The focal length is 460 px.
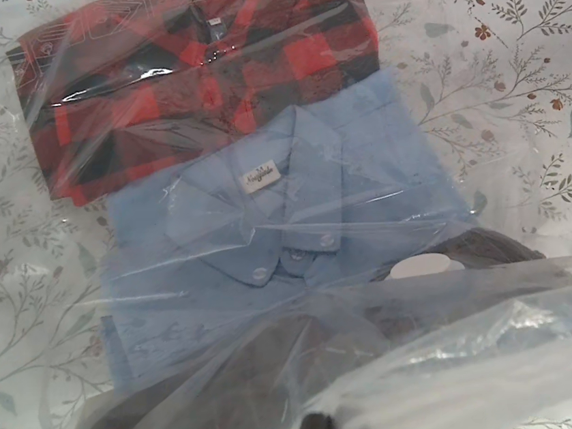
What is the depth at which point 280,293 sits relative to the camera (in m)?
0.378

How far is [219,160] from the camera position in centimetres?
40.9

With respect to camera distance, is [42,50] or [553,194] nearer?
[553,194]

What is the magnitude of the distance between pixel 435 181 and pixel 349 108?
10.1 cm

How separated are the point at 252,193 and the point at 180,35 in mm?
169

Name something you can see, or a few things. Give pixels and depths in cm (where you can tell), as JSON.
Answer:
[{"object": "white valve disc", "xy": [420, 267]}, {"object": "blue shirt", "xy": [288, 199], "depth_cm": 39.6}, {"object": "red plaid shirt", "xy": [202, 56], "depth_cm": 43.6}]

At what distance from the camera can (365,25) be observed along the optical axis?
42.9 centimetres

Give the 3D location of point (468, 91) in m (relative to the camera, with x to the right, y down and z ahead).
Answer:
(0.173, -0.110, 0.410)

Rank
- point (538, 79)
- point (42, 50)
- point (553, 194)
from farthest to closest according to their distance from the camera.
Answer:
point (42, 50)
point (538, 79)
point (553, 194)

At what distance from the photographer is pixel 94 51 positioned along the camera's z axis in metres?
0.463

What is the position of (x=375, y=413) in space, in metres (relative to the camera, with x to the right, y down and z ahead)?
(0.022, 0.044, 0.112)

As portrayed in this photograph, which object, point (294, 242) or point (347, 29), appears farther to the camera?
point (347, 29)

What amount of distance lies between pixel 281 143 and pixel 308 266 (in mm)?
105

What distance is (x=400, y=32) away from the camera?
43.4 centimetres

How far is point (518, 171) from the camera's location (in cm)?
38.3

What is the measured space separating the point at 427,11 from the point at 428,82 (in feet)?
0.260

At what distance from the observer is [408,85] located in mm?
418

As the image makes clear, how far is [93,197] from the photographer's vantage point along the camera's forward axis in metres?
0.422
